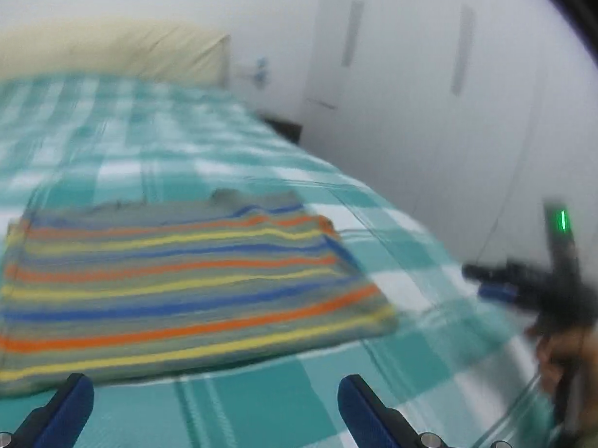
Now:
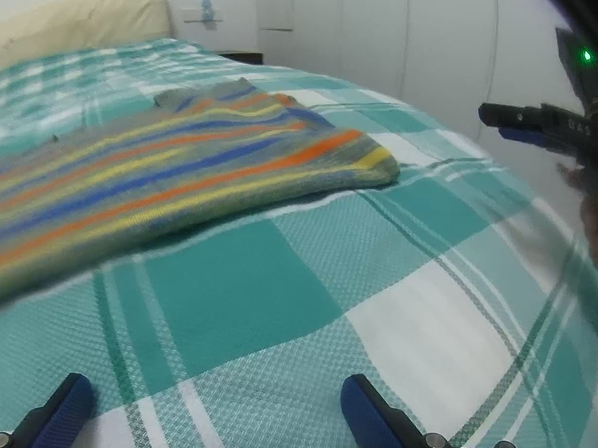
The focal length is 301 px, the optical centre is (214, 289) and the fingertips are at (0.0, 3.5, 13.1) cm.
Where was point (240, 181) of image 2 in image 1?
[284, 326]
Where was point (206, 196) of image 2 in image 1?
[259, 340]
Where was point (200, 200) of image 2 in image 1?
[255, 343]
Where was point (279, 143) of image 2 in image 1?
[315, 291]
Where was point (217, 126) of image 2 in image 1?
[269, 250]
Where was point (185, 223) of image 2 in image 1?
[243, 358]
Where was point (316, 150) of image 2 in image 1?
[341, 302]
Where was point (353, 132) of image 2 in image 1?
[371, 286]
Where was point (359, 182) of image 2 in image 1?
[366, 334]
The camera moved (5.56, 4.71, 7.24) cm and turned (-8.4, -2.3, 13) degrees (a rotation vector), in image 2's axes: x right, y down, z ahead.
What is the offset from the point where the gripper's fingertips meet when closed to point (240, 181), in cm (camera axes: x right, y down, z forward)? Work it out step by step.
Same point in image 1: (284, 326)
Lens distortion: too large to triangulate
Estimated depth ~ 18.0 cm
Right of the camera ~ 1.6 cm
Down from the camera ~ -6.8 cm
Offset = (right, down, depth) - fingertips = (1.6, -6.8, 18.0) - (0.0, 3.5, 13.1) = (1.6, -10.3, 4.9) cm
Is that point where the fingertips would close? no
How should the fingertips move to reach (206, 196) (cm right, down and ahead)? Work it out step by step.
Same point in image 1: (259, 340)
Lens distortion: small
Corrected for the turn = (259, 340) rotated by (8.4, 2.3, -13) degrees = (276, 283)
Parallax in y = 283 - 196 = 87 px
Pixels from centre = 283 - 289 = -6 px
Depth = (focal length * move down - pixels from centre * move ahead) / parallax = (301 * 4.71 - (-6) * 7.24) / 87 = (1417.71 - (-43.44)) / 87 = 1461.15 / 87 = 16.8 cm
Right of the camera ~ -0.4 cm
Down from the camera ~ -5.4 cm
Offset = (right, down, depth) - fingertips = (-0.4, -5.4, 16.8) - (0.0, 3.5, 13.1) = (-0.4, -8.9, 3.7) cm
Is that point where the fingertips would close? no
